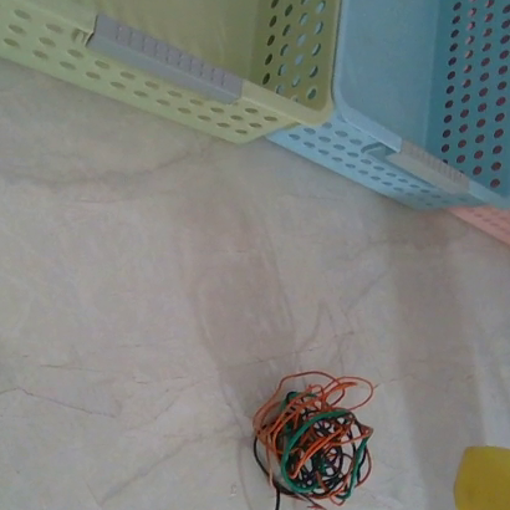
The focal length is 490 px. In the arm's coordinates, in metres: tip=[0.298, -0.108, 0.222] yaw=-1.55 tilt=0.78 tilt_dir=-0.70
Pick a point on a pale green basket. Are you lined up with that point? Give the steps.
Pale green basket: at (90, 37)
Where the gripper would land, going straight down: (6, 387)
Offset right in the image ~ 0.015 m
Offset up in the image ~ 0.160 m
Image right, in the arm's axes = (cos(yaw), sin(yaw)) = (cos(-1.55), sin(-1.55)) = (0.021, -1.000)
Image up, in the arm's axes = (-sin(yaw), cos(yaw)) = (1.000, 0.021)
Move = offset right * image right + offset up * image up = 0.015 * (0.021, -1.000) + 0.160 * (1.000, 0.021) = (0.160, -0.012) m
Goal = tip + move = (0.298, -0.108) + (0.160, -0.012) = (0.458, -0.120) m
Length of the move = sqrt(0.160**2 + (-0.012)**2) = 0.160 m
Lined up (within 0.02 m)? 0.160 >= 0.02, so no
